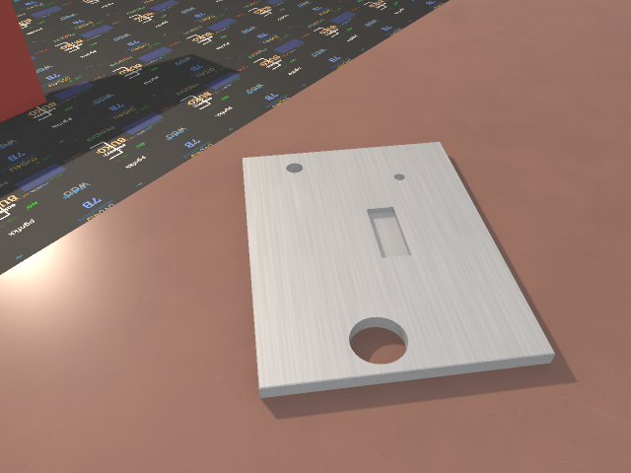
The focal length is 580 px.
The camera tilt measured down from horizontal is 42 deg.
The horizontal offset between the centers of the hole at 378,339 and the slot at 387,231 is 0.085 m.
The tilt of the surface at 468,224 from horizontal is 0 deg.
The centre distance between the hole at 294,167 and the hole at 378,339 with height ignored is 0.160 m.
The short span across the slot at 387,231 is 0.018 m.
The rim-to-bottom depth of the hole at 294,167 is 0.006 m.
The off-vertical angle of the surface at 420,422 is 90 deg.
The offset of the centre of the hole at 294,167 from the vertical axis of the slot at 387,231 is 0.091 m.
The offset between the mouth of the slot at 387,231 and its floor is 0.004 m.
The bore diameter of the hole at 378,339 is 0.030 m.
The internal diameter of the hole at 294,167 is 0.012 m.
